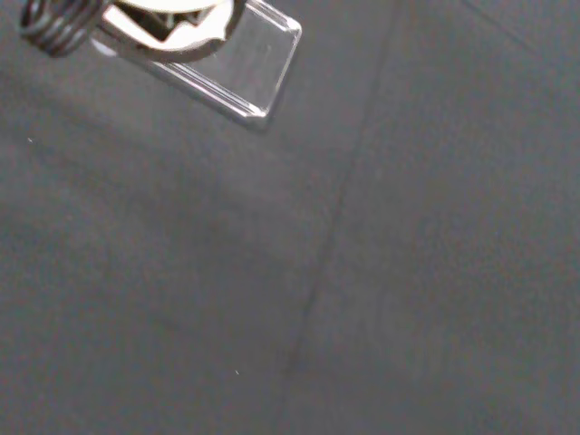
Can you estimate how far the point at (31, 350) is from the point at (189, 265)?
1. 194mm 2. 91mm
2.
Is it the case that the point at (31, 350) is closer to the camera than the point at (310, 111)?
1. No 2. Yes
2.
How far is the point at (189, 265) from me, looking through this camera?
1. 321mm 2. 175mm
1.
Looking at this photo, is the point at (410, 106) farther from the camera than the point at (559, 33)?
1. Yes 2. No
2.
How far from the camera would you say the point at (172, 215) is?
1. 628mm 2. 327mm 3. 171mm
2.
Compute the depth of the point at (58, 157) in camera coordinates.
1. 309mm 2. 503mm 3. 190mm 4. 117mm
1.
